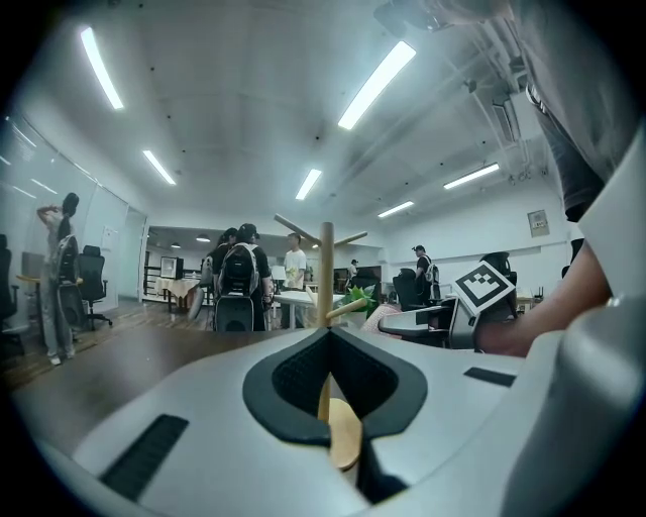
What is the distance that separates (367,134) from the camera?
2384mm

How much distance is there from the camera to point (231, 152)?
2.749 m

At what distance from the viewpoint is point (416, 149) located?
2.478 meters

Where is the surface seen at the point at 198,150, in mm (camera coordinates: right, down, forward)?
(-2842, -2352, 2442)

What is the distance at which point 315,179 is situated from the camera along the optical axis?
8.790 feet

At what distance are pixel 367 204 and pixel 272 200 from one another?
10.227 ft

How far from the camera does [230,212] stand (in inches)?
151.18

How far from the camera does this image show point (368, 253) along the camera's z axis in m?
5.803

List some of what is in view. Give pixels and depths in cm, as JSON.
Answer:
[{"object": "tree post", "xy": [326, 270], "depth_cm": 19.5}]

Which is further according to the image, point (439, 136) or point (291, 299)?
point (439, 136)

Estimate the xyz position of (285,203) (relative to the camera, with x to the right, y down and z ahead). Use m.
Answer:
(-1.231, -1.621, 4.569)

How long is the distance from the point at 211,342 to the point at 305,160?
3.734 meters

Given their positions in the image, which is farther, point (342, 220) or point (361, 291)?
point (342, 220)

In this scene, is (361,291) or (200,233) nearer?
(361,291)

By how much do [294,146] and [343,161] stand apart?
1.149 meters

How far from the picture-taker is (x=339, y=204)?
16.413 feet

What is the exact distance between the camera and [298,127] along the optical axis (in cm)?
232.2

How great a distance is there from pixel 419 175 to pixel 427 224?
75.50 inches
